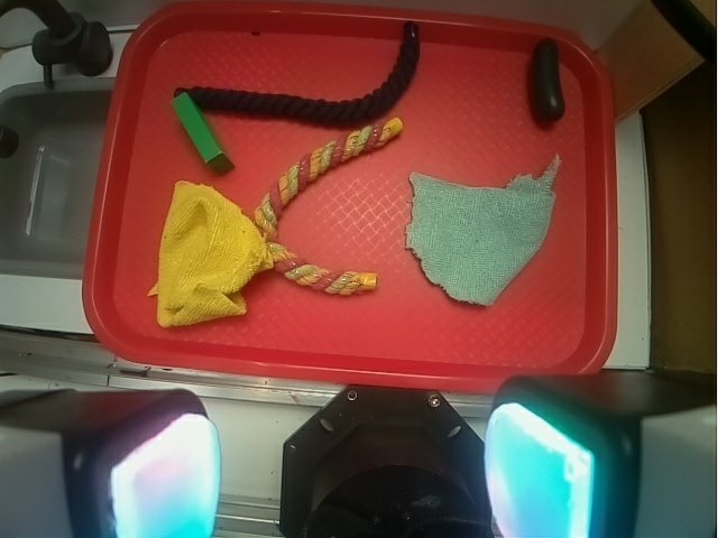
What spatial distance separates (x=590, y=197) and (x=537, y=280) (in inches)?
3.22

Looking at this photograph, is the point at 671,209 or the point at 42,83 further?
the point at 42,83

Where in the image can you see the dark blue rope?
(310, 105)

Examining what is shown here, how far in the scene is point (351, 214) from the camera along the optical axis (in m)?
0.295

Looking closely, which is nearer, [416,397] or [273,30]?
[416,397]

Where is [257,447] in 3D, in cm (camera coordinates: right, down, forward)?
(-6.5, 13.6, 28.5)

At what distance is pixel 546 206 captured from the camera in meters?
0.287

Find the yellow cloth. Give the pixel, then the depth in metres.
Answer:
(206, 257), 0.276 metres

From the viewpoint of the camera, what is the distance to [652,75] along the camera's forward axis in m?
0.250

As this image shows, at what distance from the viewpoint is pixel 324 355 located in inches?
11.21

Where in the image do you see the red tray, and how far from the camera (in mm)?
(336, 343), 286 mm

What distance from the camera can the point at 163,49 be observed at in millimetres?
314

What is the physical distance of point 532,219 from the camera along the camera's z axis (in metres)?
0.287

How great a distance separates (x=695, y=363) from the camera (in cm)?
24.4

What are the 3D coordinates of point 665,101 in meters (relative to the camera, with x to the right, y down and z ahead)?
(0.267, -0.142, 0.273)

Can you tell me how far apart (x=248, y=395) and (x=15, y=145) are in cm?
26.4

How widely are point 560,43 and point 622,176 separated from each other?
125 millimetres

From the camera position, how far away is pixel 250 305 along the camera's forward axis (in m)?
0.290

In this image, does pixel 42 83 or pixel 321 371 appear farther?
pixel 42 83

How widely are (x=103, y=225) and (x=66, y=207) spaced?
0.070 m
